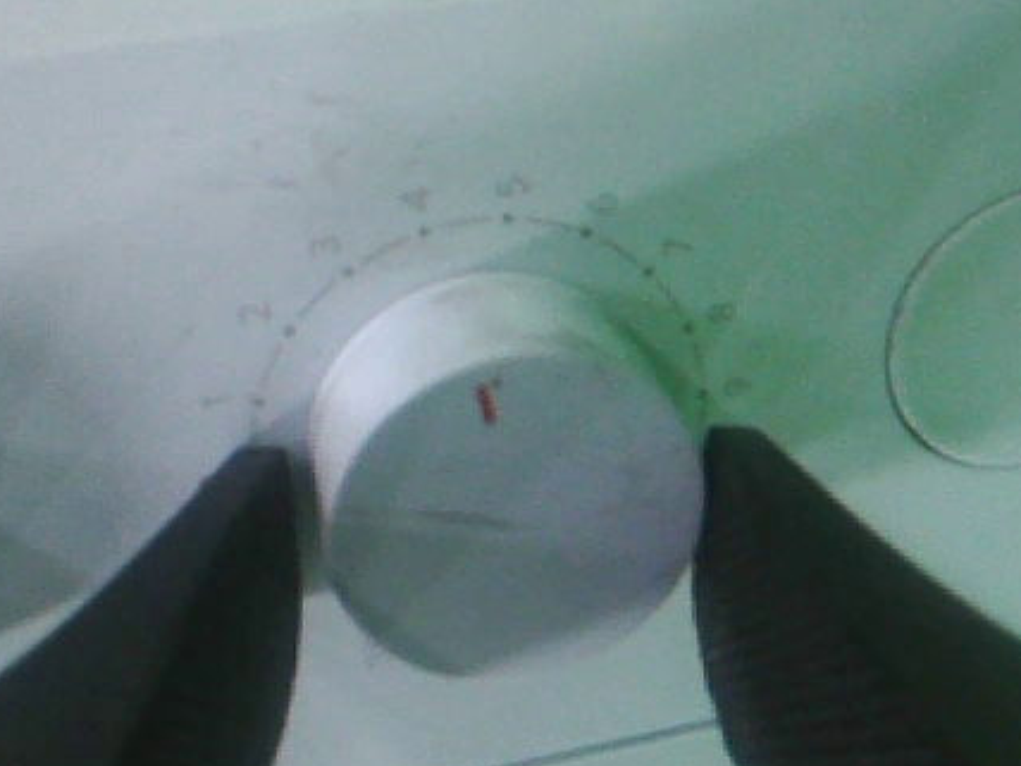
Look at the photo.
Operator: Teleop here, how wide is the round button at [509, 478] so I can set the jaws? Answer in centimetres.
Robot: About 3.4 cm, judging by the image.
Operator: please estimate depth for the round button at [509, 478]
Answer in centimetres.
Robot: Its depth is about 10.7 cm.
